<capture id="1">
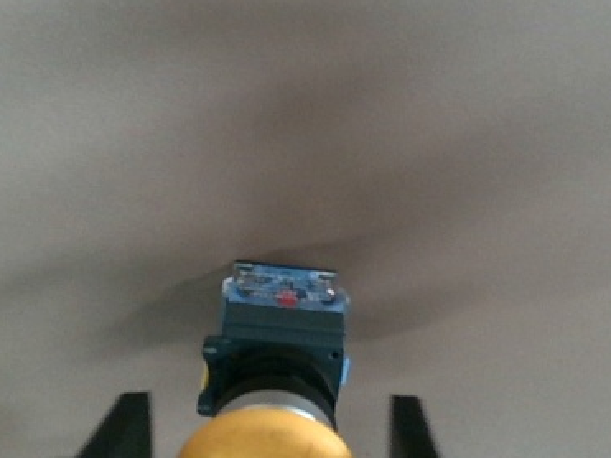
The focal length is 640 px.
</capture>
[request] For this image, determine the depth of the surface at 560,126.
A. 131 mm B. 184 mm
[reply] B
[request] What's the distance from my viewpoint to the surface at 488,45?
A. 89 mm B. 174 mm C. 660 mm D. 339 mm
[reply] B
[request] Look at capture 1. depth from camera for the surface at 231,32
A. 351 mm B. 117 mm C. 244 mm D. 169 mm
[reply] D
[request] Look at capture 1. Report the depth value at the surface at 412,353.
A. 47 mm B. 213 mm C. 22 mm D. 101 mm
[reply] B
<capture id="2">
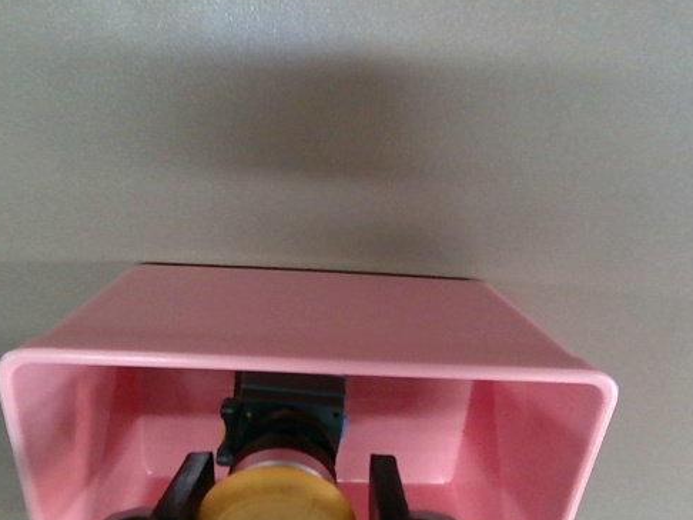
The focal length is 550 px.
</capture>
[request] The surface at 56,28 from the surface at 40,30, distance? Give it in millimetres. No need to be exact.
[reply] 5 mm
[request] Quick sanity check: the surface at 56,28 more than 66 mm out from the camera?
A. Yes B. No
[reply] A
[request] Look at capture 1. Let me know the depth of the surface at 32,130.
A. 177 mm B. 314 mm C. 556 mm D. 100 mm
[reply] A
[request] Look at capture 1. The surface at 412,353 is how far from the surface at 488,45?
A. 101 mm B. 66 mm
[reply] A
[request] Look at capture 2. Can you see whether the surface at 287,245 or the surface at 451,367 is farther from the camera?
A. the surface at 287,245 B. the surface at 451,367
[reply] A
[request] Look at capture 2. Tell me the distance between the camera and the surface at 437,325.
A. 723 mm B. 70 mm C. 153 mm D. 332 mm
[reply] C
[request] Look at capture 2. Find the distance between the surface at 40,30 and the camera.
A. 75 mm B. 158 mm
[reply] B
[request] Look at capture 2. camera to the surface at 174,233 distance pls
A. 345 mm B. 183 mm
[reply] B
